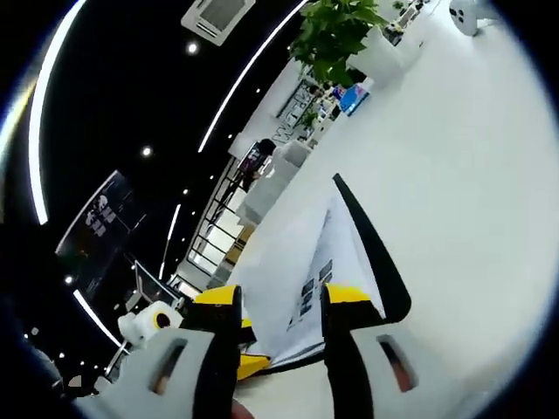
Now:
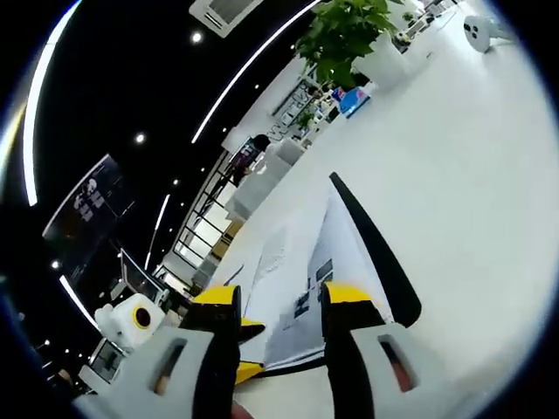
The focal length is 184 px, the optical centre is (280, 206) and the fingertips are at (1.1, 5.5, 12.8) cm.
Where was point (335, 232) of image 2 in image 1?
[337, 233]
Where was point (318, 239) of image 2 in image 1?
[320, 240]
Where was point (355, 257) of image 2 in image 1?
[353, 257]
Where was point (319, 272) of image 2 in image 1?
[321, 272]
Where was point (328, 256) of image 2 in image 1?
[330, 256]
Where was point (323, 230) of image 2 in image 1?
[326, 230]
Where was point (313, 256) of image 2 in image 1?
[315, 256]
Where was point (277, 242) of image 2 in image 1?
[285, 245]
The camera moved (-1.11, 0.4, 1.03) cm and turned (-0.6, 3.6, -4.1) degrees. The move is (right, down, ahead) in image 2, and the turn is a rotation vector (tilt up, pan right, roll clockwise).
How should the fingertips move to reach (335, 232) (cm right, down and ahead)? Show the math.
Match in image 1: (337, 233)
Lens distortion: too large to triangulate
Depth ≈ 18.9 cm
Right of the camera ≈ 5.9 cm
Down from the camera ≈ 2.8 cm
Offset = (right, down, depth) - fingertips = (5.9, 2.8, 18.9) - (1.1, 5.5, 12.8) = (4.8, -2.7, 6.1) cm
Would the fingertips close on that exact spot? no
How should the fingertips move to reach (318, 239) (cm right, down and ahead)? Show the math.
Match in image 1: (320, 240)
Lens distortion: too large to triangulate
Depth ≈ 21.0 cm
Right of the camera = (x - centre x) × depth / focal length = (318 - 280) × 21.0 / 184 = 4.3 cm
Down from the camera = (y - centre y) × depth / focal length = (239 - 206) × 21.0 / 184 = 3.8 cm
Offset = (right, down, depth) - fingertips = (4.3, 3.8, 21.0) - (1.1, 5.5, 12.8) = (3.2, -1.7, 8.2) cm
Would the fingertips close on that exact spot? no
